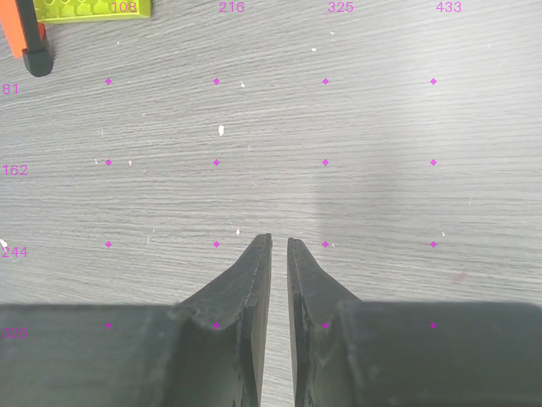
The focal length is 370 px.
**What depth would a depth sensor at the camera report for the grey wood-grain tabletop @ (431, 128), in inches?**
Approximately 6.6 in.

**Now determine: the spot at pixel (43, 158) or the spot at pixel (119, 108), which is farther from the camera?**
The spot at pixel (43, 158).

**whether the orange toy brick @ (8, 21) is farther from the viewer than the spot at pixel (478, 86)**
Yes.

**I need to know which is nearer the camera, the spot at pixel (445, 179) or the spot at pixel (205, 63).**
The spot at pixel (445, 179).

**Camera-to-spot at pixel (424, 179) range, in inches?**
Approximately 6.8 in.

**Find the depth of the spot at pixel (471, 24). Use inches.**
Approximately 6.0 in.

